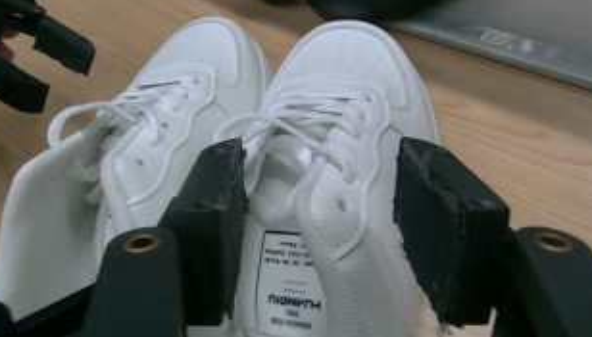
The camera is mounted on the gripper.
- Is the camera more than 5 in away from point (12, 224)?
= yep
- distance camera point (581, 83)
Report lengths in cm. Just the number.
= 25.5
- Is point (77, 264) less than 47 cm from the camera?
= yep
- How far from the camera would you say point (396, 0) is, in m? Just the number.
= 0.296
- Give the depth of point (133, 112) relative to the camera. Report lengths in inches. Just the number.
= 7.8
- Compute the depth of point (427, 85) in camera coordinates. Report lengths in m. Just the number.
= 0.284
